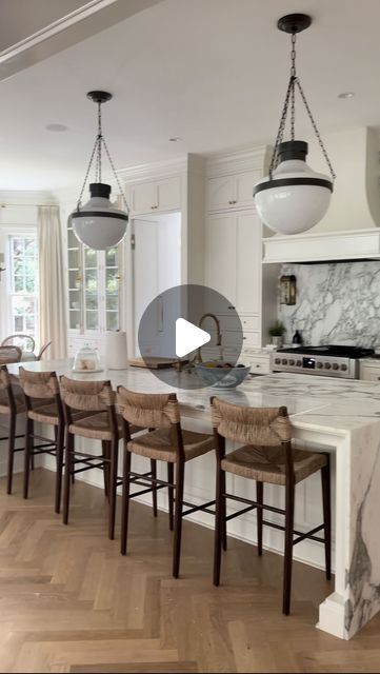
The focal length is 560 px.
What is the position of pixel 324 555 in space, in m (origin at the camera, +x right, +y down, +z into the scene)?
(0.65, 1.06, 2.73)

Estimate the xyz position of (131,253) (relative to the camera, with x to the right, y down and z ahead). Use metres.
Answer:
(-0.64, -0.91, 6.11)

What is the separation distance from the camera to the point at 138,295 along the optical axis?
616 cm

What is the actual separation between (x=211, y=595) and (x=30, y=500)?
1.62 meters

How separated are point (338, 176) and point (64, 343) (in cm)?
432

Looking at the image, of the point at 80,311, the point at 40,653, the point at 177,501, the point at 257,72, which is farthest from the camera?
the point at 80,311

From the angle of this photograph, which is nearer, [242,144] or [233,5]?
[233,5]

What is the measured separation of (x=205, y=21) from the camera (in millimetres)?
2787

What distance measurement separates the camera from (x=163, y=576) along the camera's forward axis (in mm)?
2691

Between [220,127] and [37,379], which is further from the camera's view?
[220,127]

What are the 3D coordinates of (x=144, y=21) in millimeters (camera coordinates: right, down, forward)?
(-223, -1552, 2781)

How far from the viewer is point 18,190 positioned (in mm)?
7371

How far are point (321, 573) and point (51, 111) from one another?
3478 millimetres

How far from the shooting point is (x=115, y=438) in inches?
122

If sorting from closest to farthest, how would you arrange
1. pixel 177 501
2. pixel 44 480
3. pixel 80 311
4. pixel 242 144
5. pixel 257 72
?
pixel 177 501 < pixel 257 72 < pixel 44 480 < pixel 242 144 < pixel 80 311

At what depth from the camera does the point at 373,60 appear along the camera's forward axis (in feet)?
10.5

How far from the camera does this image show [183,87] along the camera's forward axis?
143 inches

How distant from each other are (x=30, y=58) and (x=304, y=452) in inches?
80.1

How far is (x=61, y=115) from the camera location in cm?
415

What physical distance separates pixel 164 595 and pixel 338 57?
2.95 m

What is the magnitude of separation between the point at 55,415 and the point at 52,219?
4410 mm

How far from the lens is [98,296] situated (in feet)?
22.1

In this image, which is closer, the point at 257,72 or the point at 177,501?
the point at 177,501
